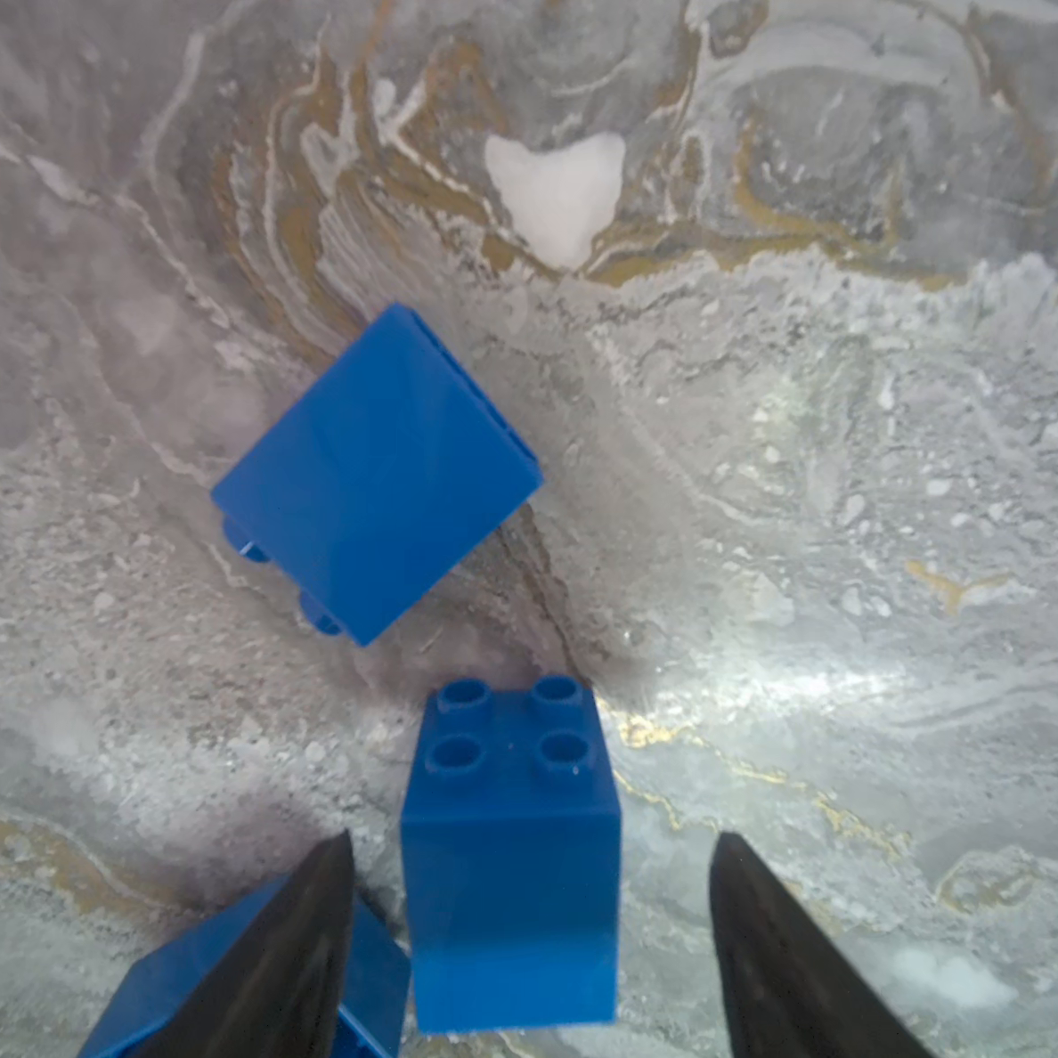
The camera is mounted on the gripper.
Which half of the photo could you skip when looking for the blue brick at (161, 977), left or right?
right
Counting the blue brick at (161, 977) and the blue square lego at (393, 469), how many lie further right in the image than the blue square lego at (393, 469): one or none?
none
